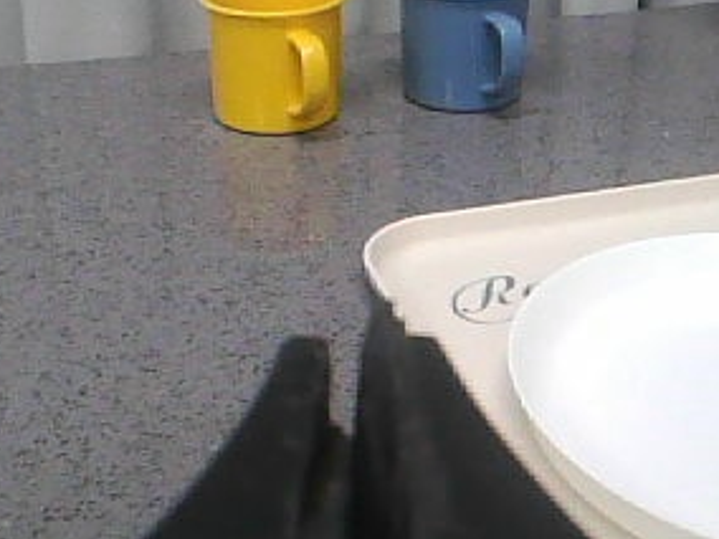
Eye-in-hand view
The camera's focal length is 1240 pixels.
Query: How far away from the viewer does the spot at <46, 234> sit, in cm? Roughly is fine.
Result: 54 cm
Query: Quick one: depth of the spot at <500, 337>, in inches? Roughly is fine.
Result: 18 in
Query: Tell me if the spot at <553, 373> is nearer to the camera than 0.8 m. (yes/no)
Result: yes
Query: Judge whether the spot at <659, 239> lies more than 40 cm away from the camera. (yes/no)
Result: yes
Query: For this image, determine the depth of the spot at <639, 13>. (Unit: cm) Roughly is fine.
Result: 83 cm
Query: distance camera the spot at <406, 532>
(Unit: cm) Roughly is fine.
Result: 9 cm
